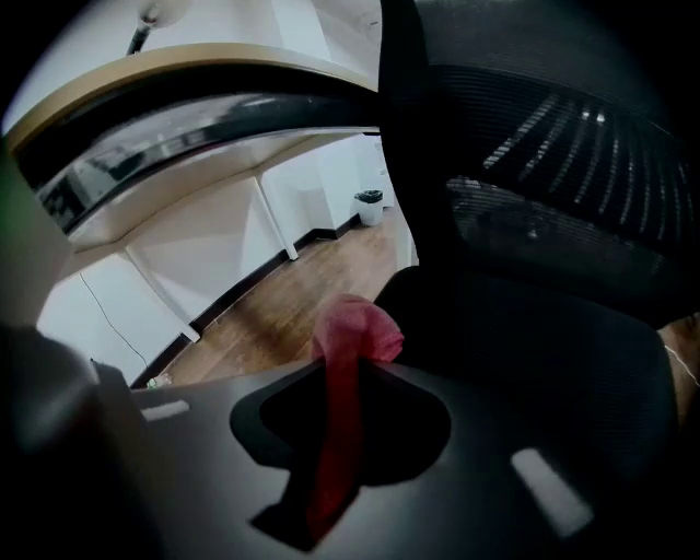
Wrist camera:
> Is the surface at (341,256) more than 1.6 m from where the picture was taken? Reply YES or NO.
NO
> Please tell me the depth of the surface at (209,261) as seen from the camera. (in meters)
0.848 m
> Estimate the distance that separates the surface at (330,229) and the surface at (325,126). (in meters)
1.344 m
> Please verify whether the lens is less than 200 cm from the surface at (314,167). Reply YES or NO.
YES
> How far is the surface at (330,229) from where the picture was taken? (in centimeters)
138.6 cm
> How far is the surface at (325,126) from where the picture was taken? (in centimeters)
8.3 cm
